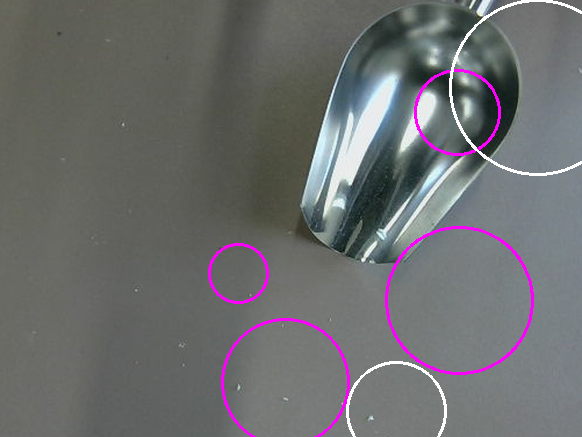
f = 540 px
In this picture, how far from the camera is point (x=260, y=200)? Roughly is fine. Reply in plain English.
Maybe 32 centimeters.
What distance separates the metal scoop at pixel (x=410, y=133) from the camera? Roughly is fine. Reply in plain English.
The metal scoop at pixel (x=410, y=133) sits about 30 centimeters away.
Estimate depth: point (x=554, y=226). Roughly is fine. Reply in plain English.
It's 32 centimeters away.
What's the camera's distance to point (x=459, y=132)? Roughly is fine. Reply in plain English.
About 29 centimeters.
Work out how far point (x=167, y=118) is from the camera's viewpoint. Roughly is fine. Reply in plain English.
Point (x=167, y=118) sits about 33 centimeters away.
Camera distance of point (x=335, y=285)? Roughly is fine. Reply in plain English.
Depth: 32 centimeters.
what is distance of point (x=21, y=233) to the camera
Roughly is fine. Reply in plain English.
I'd say 32 centimeters.
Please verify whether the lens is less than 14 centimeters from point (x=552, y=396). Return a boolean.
false
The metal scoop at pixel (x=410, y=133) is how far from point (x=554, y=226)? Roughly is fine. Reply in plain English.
Somewhere around 11 centimeters.
